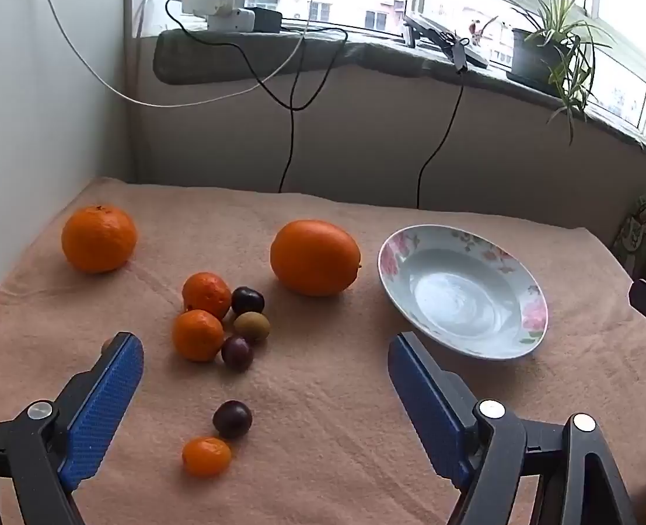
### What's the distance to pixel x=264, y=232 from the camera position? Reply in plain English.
Depth: 37.4 cm.

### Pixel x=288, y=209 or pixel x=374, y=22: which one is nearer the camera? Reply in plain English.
Looks like pixel x=288, y=209.

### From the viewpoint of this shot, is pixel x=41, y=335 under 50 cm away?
Yep.

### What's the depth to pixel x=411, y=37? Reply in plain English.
Around 78.2 cm.

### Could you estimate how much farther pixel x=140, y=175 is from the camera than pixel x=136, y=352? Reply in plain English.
Looks like 45.2 cm.

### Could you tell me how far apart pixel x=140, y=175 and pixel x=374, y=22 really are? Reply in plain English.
I'd say 104.3 cm.

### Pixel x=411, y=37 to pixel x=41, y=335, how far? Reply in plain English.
I'd say 97.3 cm.

